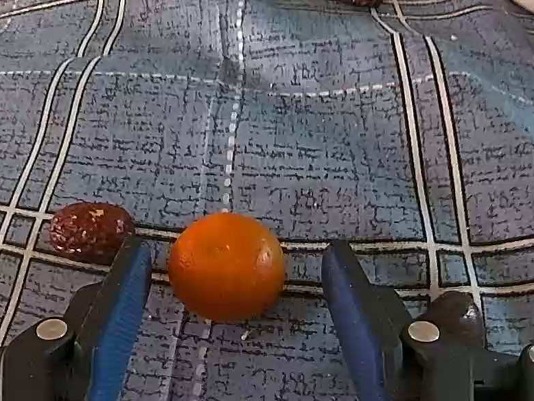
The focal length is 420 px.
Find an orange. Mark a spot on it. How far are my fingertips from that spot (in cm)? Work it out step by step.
Where the fingertips would meet: pixel (236, 255), depth ≈ 12.9 cm
Orange: pixel (227, 266), depth ≈ 10.7 cm
Forward = object depth - fingertip depth = 10.7 - 12.9 = -2.2 cm
Right of the fingertips ≈ -0.3 cm
Down from the fingertips ≈ -0.3 cm
Distance = √(forward² + right² + down²) = √((-2.2)² + (-0.3)² + (-0.3)²) = 2.2 cm
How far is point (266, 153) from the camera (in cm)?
15.1
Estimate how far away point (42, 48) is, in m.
0.208
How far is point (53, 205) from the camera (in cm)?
14.7
